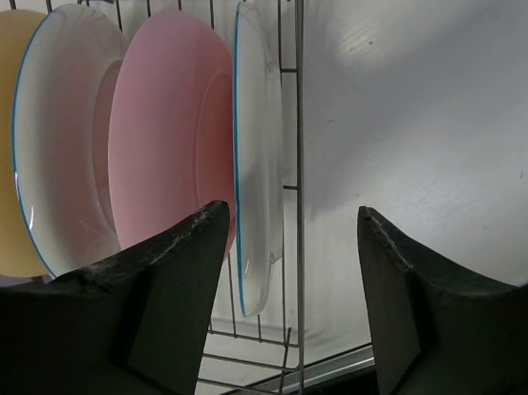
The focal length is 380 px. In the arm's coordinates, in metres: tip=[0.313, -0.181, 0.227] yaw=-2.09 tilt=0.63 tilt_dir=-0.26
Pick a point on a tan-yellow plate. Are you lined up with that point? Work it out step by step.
Tan-yellow plate: pixel (8, 128)
Where the gripper would land, going straight down: (342, 125)
Error right in the picture ≈ -0.165 m
Error up in the picture ≈ 0.022 m
Picture right, in the arm's axes = (cos(yaw), sin(yaw)) = (cos(-2.09), sin(-2.09)) = (-0.496, -0.868)
Picture up, in the arm's axes = (-sin(yaw), cos(yaw)) = (0.868, -0.496)
Move = error right × picture right + error up × picture up = -0.165 × (-0.496, -0.868) + 0.022 × (0.868, -0.496) = (0.101, 0.132) m
Target = tip + move = (0.313, -0.181) + (0.101, 0.132) = (0.414, -0.049) m
Length of the move = √(0.101² + 0.132²) = 0.166 m
Lined up (within 0.02 m)? 0.166 ≥ 0.02, so no
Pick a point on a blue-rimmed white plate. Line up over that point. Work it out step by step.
Blue-rimmed white plate: pixel (57, 128)
Where the gripper would land, going straight down: (342, 125)
Error right in the picture ≈ -0.133 m
Error up in the picture ≈ 0.023 m
Picture right, in the arm's axes = (cos(yaw), sin(yaw)) = (cos(-2.09), sin(-2.09)) = (-0.496, -0.868)
Picture up, in the arm's axes = (-sin(yaw), cos(yaw)) = (0.868, -0.496)
Move = error right × picture right + error up × picture up = -0.133 × (-0.496, -0.868) + 0.023 × (0.868, -0.496) = (0.086, 0.104) m
Target = tip + move = (0.313, -0.181) + (0.086, 0.104) = (0.399, -0.077) m
Length of the move = √(0.086² + 0.104²) = 0.135 m
Lined up already (within 0.02 m)? 0.135 ≥ 0.02, so no
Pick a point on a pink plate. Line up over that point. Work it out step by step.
Pink plate: pixel (172, 128)
Where the gripper would land, going straight down: (342, 125)
Error right in the picture ≈ -0.068 m
Error up in the picture ≈ 0.024 m
Picture right, in the arm's axes = (cos(yaw), sin(yaw)) = (cos(-2.09), sin(-2.09)) = (-0.496, -0.868)
Picture up, in the arm's axes = (-sin(yaw), cos(yaw)) = (0.868, -0.496)
Move = error right × picture right + error up × picture up = -0.068 × (-0.496, -0.868) + 0.024 × (0.868, -0.496) = (0.055, 0.047) m
Target = tip + move = (0.313, -0.181) + (0.055, 0.047) = (0.368, -0.134) m
Length of the move = √(0.055² + 0.047²) = 0.072 m
Lined up already (within 0.02 m)? 0.072 ≥ 0.02, so no
